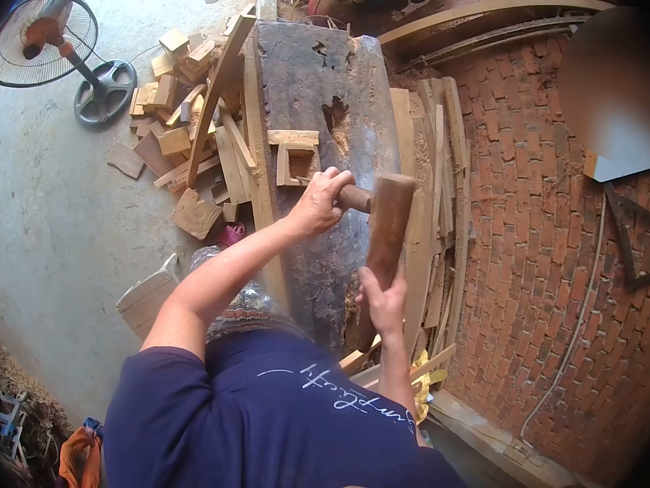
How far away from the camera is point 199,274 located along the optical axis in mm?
294

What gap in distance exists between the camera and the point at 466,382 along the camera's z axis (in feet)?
5.220

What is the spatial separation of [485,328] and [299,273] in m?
1.511

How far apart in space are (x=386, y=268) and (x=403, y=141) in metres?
0.828

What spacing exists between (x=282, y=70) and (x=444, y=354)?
1.217 m

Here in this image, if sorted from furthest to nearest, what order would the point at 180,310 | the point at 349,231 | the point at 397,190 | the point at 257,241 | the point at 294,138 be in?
the point at 349,231 → the point at 294,138 → the point at 257,241 → the point at 397,190 → the point at 180,310

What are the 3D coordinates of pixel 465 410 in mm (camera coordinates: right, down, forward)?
(1218, 1417, 1544)

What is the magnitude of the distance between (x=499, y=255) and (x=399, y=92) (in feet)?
3.550

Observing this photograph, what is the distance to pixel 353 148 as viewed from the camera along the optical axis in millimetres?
633

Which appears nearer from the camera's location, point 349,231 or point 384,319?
point 384,319

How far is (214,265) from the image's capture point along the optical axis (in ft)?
1.001

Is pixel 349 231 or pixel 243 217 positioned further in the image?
pixel 243 217

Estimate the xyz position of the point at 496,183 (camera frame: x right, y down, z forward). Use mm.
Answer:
(1005, -355, 1184)

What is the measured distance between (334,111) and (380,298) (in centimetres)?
51.4

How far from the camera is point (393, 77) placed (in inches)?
45.24

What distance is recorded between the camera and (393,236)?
0.325 meters

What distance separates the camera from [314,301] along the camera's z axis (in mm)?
661

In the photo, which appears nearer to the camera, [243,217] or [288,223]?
[288,223]

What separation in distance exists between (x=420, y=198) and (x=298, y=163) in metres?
0.687

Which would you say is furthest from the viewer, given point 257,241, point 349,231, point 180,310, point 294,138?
point 349,231

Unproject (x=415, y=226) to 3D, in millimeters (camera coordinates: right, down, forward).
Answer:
(408, -77, 1072)

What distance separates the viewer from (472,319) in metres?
1.517

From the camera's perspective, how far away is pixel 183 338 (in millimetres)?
214
